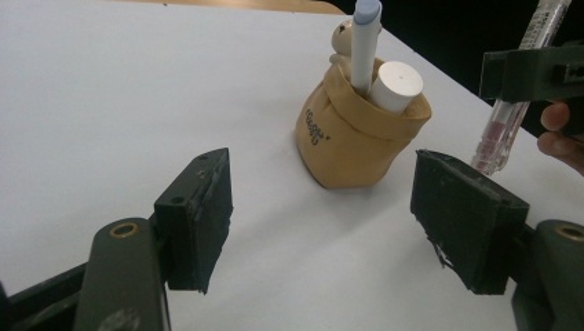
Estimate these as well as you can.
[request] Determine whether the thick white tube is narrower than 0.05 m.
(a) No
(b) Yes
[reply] b
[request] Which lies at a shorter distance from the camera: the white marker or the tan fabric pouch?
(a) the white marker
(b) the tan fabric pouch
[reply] a
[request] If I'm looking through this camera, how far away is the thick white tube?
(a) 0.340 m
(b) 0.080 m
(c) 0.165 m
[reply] c
